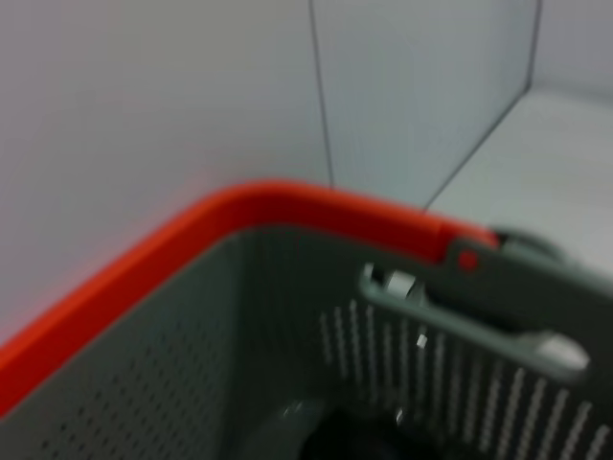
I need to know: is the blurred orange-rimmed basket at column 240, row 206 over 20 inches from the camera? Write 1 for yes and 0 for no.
0

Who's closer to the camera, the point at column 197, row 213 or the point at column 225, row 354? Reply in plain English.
The point at column 197, row 213 is the nearer one.

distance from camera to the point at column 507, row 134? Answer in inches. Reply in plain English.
Approximately 24.2 inches.

